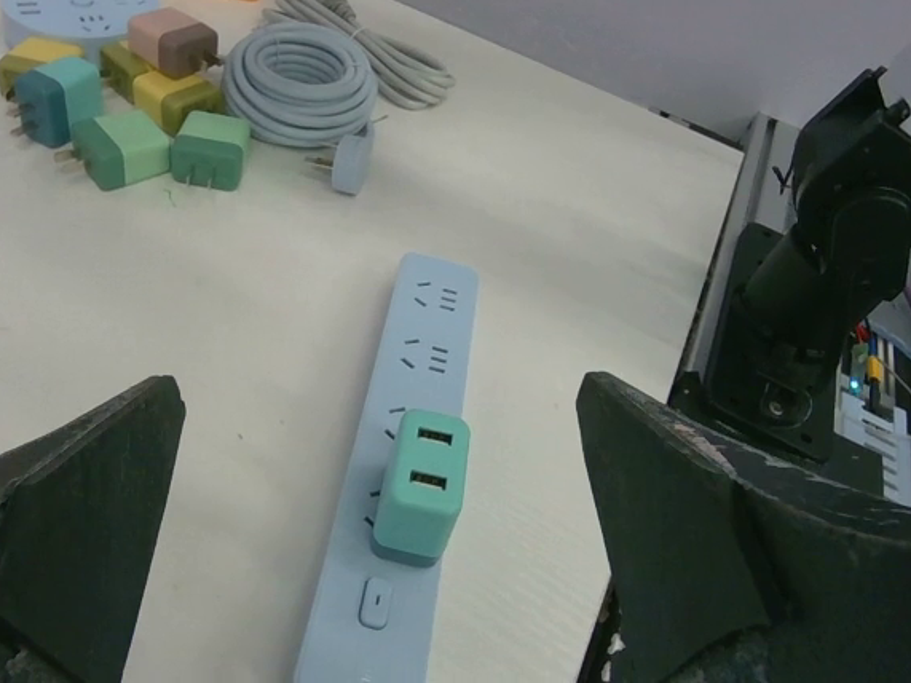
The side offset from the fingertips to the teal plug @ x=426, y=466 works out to 0.6 in to the right.
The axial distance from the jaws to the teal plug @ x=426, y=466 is 1.0 in.
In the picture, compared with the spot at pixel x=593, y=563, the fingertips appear higher.
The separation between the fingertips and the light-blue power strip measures 5.2 in.
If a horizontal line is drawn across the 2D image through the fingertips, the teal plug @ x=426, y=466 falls below it.
